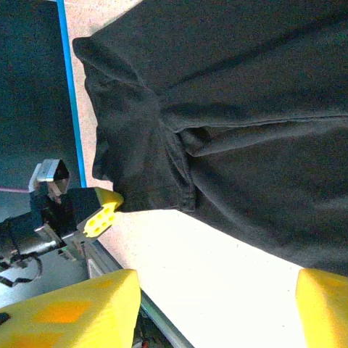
Question: For the gripper to line up with the black t-shirt at (306, 108), what vertical move in the gripper's frame is needed?
Answer: 3.2 centimetres up

Question: How much does the wrist need to advance for the fingertips to be even with the black t-shirt at (306, 108)?
Answer: 11.3 centimetres

Question: how much do we shift the wrist sideways to center the fingers on the black t-shirt at (306, 108)
Answer: 5.8 centimetres right

